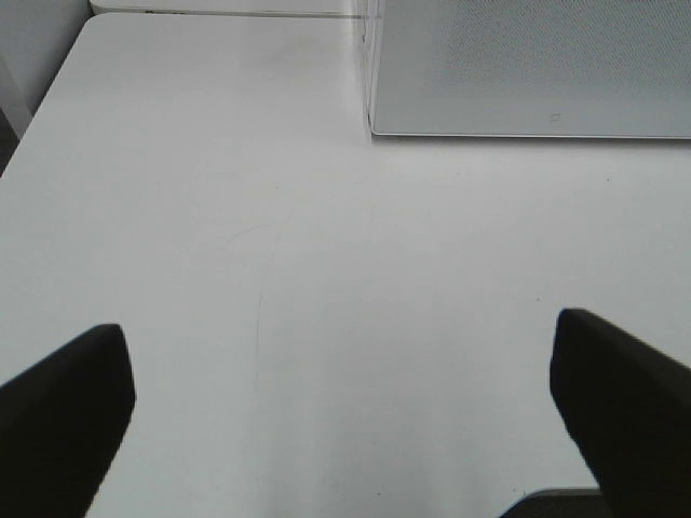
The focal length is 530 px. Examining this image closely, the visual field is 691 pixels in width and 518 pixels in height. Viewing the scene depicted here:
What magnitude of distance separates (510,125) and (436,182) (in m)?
0.092

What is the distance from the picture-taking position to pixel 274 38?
63.2cm

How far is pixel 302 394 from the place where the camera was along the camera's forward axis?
35.4 centimetres

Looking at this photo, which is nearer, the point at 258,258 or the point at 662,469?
the point at 662,469

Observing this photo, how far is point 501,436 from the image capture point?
0.341 meters

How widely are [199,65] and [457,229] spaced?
347 mm

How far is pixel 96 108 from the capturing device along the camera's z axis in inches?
21.34

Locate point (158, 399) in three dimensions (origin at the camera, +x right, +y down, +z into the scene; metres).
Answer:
(-0.121, 0.107, 0.349)

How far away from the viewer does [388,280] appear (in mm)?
415

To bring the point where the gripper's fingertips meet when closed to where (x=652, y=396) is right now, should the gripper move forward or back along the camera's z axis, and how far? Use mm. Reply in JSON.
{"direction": "back", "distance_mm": 33}

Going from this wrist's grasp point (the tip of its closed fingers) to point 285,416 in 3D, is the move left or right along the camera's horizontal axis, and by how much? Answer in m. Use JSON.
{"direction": "left", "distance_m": 0.037}

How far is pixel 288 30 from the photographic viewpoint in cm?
64.3

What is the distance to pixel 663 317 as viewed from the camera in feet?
1.303

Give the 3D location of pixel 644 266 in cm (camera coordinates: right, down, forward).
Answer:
(23.8, 2.4, 42.7)

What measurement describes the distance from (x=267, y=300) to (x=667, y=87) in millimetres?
390

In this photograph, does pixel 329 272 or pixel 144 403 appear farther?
pixel 329 272

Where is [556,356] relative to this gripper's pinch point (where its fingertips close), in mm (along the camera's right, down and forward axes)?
(48, -4, 0)

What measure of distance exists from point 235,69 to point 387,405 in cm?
40.7

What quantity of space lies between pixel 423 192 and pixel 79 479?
402mm

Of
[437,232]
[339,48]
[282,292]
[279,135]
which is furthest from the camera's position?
[339,48]

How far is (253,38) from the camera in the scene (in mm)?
630

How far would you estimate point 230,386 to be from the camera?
1.169 feet

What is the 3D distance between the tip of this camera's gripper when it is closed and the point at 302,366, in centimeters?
25.5

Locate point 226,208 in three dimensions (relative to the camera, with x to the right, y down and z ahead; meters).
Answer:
(-0.101, -0.023, 0.459)

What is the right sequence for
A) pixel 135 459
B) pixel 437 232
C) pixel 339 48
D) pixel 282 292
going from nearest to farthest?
pixel 135 459 < pixel 282 292 < pixel 437 232 < pixel 339 48

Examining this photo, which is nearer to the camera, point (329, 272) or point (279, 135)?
point (329, 272)

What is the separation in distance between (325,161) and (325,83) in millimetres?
122
